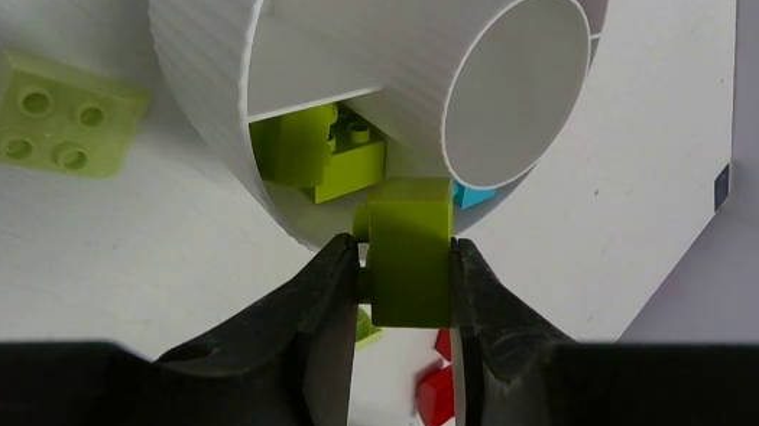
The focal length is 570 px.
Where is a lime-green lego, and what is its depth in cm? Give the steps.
Position in the image: (52, 116)
Edges: (48, 169), (76, 68)
Span in pixels = √((76 - 48)² + (169 - 68)²) = 105 px
Actual span ≈ 3.5 cm
Depth = focal length · actual span / span in pixels = 570 · 3.5 / 105 = 19.0 cm
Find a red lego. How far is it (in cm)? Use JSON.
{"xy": [434, 390], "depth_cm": 45.9}
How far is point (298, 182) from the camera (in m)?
0.186
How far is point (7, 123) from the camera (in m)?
0.171
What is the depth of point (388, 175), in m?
0.231
